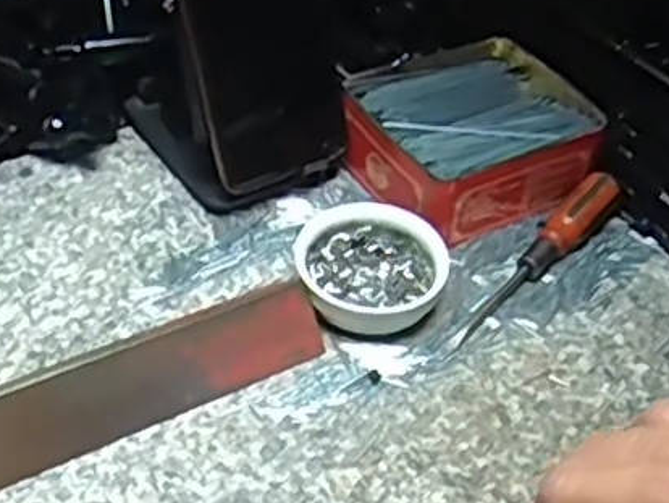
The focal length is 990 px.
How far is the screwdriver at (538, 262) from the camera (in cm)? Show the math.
Opposite edges: (618, 181), (455, 344)
Real size parallel to the image plane ≈ 11.6 cm
Apparent size = √((618 - 455)² + (344 - 181)²) = 231 px
Depth = focal length · real size / apparent size = 990 · 11.6 / 231 = 49.7 cm
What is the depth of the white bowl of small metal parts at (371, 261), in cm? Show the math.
Opposite edges: (292, 261), (451, 261)
Real size parallel to the image plane ≈ 7.7 cm
Apparent size = 451 - 292 = 159 px
Depth = focal length · real size / apparent size = 990 · 7.7 / 159 = 47.9 cm
